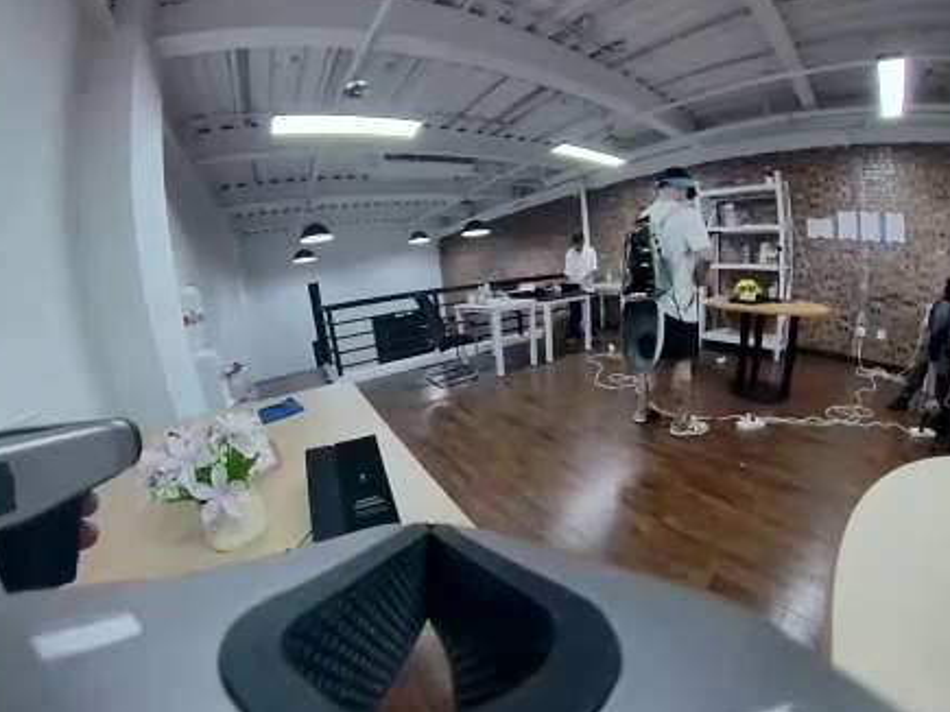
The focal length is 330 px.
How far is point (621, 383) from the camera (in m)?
2.763
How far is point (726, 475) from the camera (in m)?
1.344
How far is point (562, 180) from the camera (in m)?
4.791
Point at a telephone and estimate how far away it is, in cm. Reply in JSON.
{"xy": [354, 481], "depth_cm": 45.4}
